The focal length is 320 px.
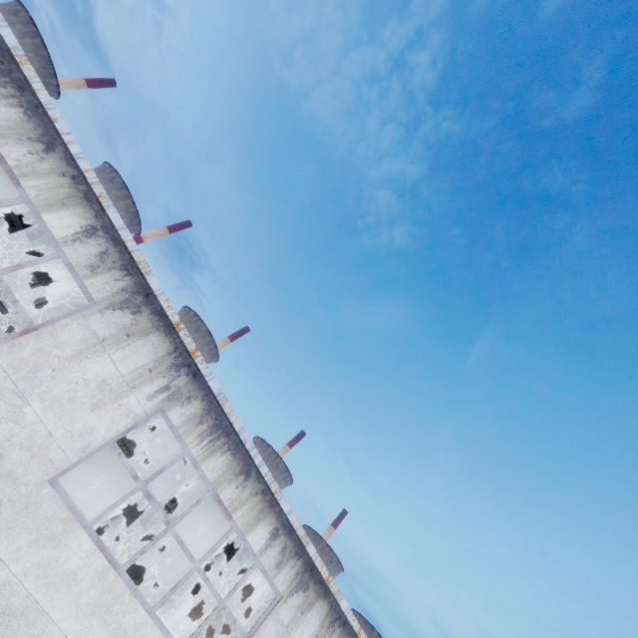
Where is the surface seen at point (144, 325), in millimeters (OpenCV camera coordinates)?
(-3698, 137, 6742)

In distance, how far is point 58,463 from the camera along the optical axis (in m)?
5.66

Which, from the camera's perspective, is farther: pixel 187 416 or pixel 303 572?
pixel 303 572

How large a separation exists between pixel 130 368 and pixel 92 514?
1820cm

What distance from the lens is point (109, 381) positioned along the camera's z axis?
625cm

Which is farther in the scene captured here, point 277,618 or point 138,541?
point 138,541

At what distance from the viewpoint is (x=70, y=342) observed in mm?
5977

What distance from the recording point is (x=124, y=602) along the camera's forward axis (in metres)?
5.96

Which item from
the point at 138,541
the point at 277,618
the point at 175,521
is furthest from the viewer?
the point at 138,541

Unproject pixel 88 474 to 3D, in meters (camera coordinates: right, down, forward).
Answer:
(-13.37, 8.98, 18.48)

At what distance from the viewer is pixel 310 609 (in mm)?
8172

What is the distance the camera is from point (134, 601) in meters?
6.05

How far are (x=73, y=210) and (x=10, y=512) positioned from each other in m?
5.41

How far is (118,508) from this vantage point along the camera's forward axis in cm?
1911

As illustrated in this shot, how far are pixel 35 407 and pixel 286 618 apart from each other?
744cm

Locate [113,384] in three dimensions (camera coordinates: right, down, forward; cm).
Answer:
(-406, 129, 629)

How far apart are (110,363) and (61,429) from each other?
134cm

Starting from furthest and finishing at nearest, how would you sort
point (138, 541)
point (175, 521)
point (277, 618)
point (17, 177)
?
point (138, 541) > point (277, 618) > point (175, 521) > point (17, 177)

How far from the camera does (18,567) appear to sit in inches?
205

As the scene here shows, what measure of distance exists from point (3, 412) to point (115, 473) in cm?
1739

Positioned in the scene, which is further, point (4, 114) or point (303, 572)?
point (303, 572)

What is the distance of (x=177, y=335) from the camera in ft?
22.8

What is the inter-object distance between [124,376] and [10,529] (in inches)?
111
